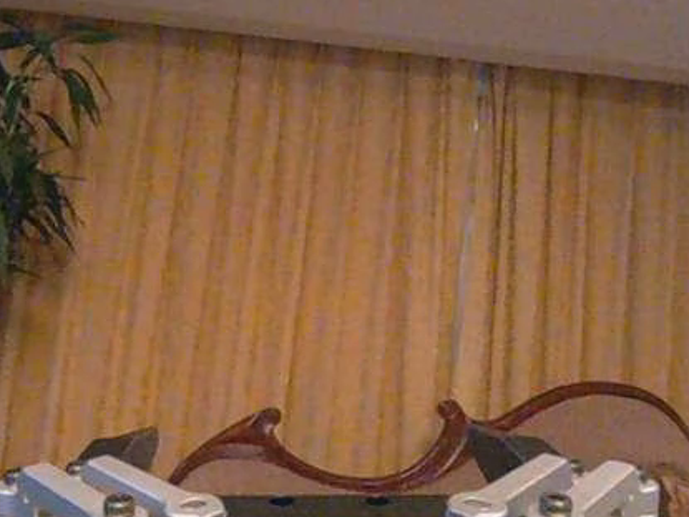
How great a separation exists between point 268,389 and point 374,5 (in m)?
1.46

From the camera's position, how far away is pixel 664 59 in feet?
8.48

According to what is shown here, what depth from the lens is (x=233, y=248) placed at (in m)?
2.57

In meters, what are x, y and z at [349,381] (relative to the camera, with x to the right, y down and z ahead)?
(0.016, 0.484, 2.566)

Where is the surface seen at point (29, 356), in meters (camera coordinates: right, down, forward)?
(-1.222, 0.379, 2.408)

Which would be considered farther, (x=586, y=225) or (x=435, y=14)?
(x=586, y=225)

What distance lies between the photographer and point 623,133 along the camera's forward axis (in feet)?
9.42

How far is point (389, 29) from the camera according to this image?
2.50 metres

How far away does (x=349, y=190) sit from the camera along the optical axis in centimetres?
266.6

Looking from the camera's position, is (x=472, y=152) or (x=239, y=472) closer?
(x=239, y=472)

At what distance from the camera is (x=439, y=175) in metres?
2.71

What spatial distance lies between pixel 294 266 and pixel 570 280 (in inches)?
44.15

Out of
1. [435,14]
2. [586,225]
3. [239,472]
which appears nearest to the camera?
[239,472]

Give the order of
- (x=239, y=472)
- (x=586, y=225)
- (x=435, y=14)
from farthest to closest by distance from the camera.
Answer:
(x=586, y=225)
(x=435, y=14)
(x=239, y=472)

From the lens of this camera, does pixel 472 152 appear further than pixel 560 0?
Yes

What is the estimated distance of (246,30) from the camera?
8.507 feet

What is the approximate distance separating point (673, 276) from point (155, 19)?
2.33 metres

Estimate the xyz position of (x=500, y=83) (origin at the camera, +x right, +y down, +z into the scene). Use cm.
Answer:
(64.5, -72.7, 283.4)

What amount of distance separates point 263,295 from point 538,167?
125.6 cm

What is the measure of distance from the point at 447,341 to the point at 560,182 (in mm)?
824

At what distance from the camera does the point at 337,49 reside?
9.038 feet

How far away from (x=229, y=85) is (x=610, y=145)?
160.1 cm

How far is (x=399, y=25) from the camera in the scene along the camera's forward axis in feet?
8.08
